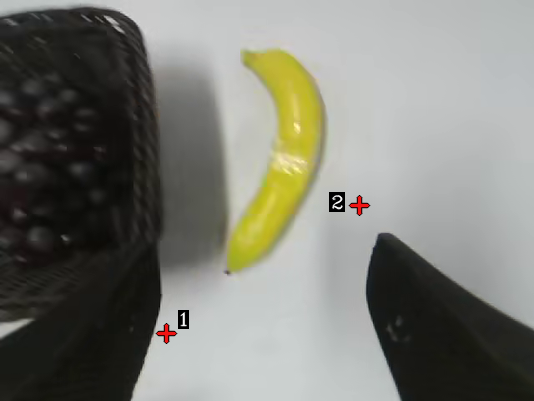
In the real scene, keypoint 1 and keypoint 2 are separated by 18 centimetres, point to point.
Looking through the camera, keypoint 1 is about 33 centimetres away.
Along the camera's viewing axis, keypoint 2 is 32 centimetres out.
